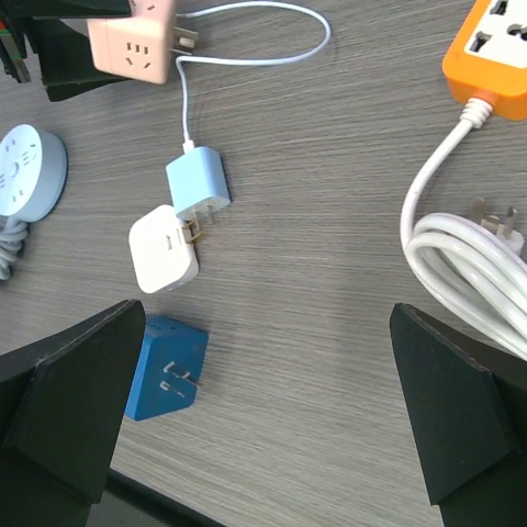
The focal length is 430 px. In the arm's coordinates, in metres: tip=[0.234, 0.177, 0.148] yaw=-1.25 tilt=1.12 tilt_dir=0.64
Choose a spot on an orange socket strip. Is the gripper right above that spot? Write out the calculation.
Orange socket strip: at (511, 48)
Spot straight below the gripper: (388, 321)
Offset right in the image ≈ 0.078 m
Offset up in the image ≈ 0.132 m
Image right, in the arm's axes = (cos(yaw), sin(yaw)) = (cos(-1.25), sin(-1.25)) = (0.315, -0.949)
Image up, in the arm's axes = (-sin(yaw), cos(yaw)) = (0.949, 0.315)
Move = offset right × image right + offset up × image up = 0.078 × (0.315, -0.949) + 0.132 × (0.949, 0.315) = (0.150, -0.032) m
New position = tip + move = (0.234, 0.177) + (0.150, -0.032) = (0.384, 0.145) m
Length of the move = √(0.150² + (-0.032)²) = 0.153 m
Lined up (within 0.02 m)? 0.153 ≥ 0.02, so no
